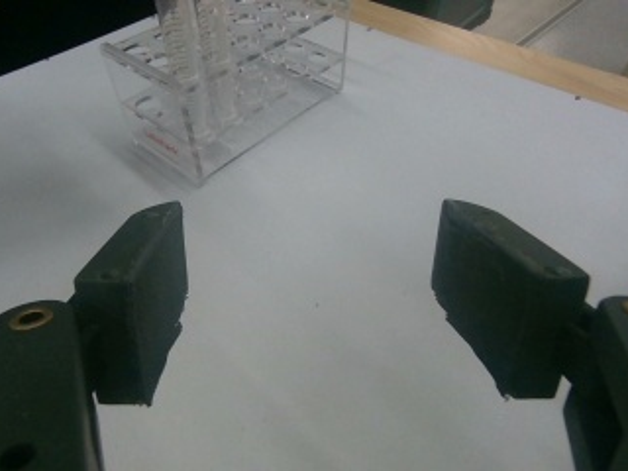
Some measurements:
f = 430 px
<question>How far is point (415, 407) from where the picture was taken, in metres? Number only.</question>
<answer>0.190</answer>
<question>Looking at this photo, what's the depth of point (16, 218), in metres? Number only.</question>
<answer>0.254</answer>
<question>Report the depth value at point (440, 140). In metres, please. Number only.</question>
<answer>0.314</answer>
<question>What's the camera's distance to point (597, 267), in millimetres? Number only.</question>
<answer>242</answer>
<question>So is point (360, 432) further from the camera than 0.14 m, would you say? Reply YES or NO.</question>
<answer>YES</answer>
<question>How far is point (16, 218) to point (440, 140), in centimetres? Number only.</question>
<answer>29.0</answer>
